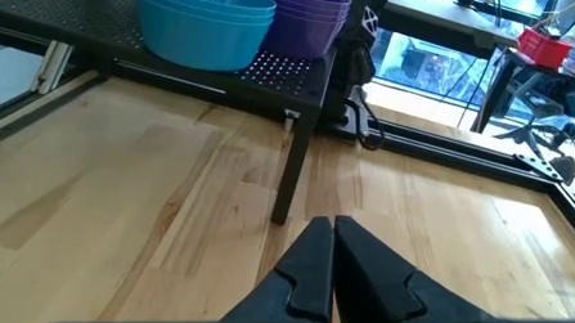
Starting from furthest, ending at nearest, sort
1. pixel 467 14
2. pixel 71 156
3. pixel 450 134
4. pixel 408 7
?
pixel 467 14 → pixel 408 7 → pixel 450 134 → pixel 71 156

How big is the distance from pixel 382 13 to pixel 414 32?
95 millimetres

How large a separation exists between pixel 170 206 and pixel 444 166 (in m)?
0.421

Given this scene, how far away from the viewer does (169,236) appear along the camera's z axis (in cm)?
37.1

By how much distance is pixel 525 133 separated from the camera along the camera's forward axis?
9.067 feet

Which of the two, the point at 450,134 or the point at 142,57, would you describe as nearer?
the point at 142,57

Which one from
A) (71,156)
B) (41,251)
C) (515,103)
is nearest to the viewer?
(41,251)

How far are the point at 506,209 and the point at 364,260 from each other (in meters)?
0.568

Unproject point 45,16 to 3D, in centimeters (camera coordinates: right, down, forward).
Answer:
(-21.6, -13.0, 37.4)

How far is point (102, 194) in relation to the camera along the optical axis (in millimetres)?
396

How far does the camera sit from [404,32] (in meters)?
1.044

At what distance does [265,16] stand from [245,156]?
21.2 cm

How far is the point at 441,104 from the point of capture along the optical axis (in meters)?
3.346

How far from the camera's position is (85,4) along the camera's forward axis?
43.6 cm

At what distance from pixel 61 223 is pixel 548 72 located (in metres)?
2.313

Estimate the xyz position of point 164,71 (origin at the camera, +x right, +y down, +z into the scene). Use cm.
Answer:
(-10.3, -7.5, 34.8)

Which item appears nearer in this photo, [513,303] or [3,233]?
[3,233]

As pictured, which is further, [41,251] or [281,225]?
[281,225]

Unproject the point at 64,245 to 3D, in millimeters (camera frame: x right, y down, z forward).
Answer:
(-178, 67, 335)

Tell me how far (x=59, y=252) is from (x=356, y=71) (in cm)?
42.2

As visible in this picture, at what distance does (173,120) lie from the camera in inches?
21.76

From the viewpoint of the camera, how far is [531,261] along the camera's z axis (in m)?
0.470

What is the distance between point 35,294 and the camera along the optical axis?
0.293m
